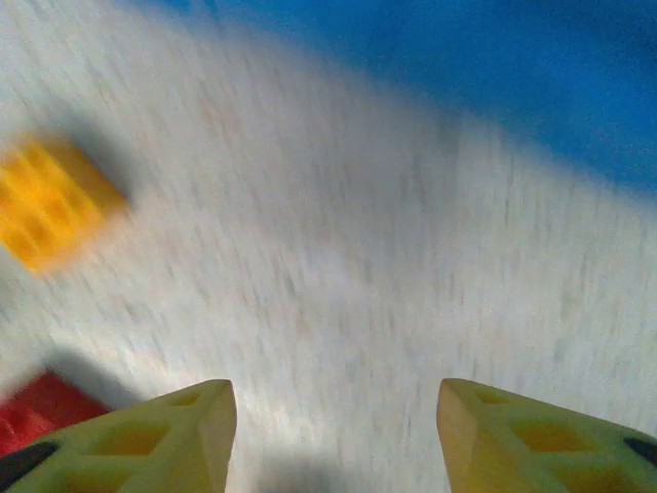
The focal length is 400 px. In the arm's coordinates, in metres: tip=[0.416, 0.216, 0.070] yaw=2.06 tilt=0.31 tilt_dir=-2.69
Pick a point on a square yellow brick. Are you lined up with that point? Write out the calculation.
Square yellow brick: at (55, 195)
Going straight down, the gripper lands at: (333, 323)
Offset right in the picture ≈ -0.082 m
Offset up in the picture ≈ 0.047 m
Picture right, in the arm's axes = (cos(yaw), sin(yaw)) = (cos(2.06), sin(2.06)) = (-0.470, 0.883)
Picture up, in the arm's axes = (-sin(yaw), cos(yaw)) = (-0.883, -0.470)
Move = offset right · picture right + offset up · picture up = -0.082 · (-0.470, 0.883) + 0.047 · (-0.883, -0.470) = (-0.003, -0.094) m
New position = tip + move = (0.416, 0.216) + (-0.003, -0.094) = (0.413, 0.122) m
Length of the move = √((-0.003)² + (-0.094)²) = 0.094 m
Lined up (within 0.02 m)? 0.094 ≥ 0.02, so no
